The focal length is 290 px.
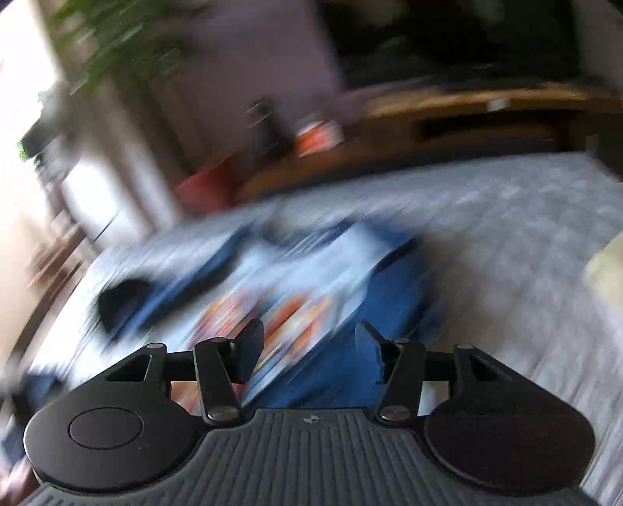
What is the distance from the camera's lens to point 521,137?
0.667 metres

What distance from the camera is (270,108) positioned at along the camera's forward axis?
39.16 inches

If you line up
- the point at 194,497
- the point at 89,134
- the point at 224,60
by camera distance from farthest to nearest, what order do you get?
the point at 224,60 > the point at 89,134 > the point at 194,497

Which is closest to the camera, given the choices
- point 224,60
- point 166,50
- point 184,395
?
point 184,395

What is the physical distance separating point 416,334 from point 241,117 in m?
1.275

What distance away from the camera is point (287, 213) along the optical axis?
0.456 metres

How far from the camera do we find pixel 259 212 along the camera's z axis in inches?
19.13

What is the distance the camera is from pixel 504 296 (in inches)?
8.92

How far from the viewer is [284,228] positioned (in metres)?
0.426

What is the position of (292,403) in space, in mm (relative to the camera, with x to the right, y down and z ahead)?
(-15, 118, 219)

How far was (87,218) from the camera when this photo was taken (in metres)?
1.107

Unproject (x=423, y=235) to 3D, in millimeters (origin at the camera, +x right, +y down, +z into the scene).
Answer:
(131, -29, 322)

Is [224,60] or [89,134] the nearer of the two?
[89,134]

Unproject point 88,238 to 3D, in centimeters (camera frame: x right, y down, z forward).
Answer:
(-103.5, -10.2, 106.1)

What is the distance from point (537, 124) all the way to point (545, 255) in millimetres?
810

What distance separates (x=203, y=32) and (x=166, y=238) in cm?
102.8

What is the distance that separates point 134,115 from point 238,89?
475mm

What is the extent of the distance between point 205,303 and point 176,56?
86.4 centimetres

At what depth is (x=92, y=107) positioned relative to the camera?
0.843 metres

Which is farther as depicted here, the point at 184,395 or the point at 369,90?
the point at 369,90

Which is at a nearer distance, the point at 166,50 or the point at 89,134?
the point at 166,50

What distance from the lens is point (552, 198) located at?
28.4 cm

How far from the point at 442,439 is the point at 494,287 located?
0.244m
